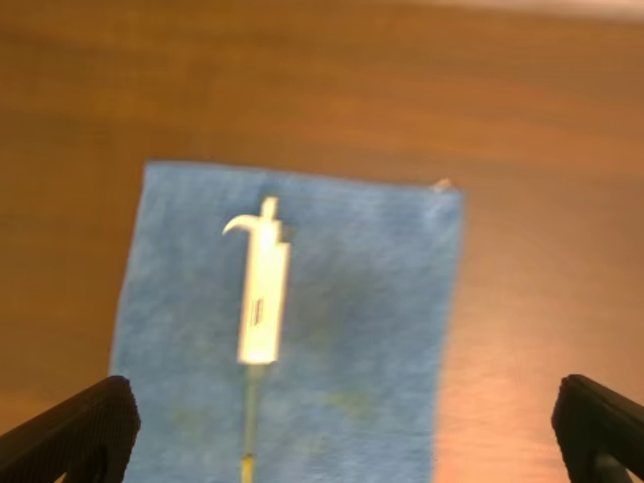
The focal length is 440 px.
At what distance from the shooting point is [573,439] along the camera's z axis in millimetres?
83

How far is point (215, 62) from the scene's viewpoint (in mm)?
424

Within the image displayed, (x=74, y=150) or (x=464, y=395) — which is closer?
(x=464, y=395)

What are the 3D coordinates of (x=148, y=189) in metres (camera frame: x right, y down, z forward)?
(-0.162, -0.048, 0.410)

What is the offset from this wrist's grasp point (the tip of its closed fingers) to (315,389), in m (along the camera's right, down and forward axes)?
(-0.008, 0.095, 0.287)

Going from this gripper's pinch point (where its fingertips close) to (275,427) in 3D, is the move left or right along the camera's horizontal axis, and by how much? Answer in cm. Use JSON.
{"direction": "left", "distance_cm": 4.3}

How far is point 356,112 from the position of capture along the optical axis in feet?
1.34

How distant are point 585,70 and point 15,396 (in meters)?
0.61

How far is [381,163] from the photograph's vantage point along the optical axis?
1.323ft

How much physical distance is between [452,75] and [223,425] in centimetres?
38.4

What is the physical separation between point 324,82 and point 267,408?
30.5 cm

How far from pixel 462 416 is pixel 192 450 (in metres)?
0.24

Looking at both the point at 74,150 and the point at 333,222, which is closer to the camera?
the point at 333,222

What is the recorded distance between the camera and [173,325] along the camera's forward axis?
0.40 meters

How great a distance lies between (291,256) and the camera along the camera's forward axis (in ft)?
1.30

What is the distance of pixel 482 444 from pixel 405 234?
7.69 inches

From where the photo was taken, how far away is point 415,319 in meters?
0.38

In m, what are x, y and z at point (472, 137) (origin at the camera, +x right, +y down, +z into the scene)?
(0.141, -0.097, 0.400)

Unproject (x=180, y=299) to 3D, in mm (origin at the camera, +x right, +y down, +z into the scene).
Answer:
(-128, 53, 398)

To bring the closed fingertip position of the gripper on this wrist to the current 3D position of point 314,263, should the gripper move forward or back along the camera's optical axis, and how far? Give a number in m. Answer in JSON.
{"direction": "forward", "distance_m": 0.298}

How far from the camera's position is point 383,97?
410 millimetres

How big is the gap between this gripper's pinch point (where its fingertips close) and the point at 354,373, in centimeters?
29.8

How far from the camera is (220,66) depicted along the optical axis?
0.42 m

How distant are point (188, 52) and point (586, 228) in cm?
41.0

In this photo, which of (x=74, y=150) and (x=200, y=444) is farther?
(x=74, y=150)
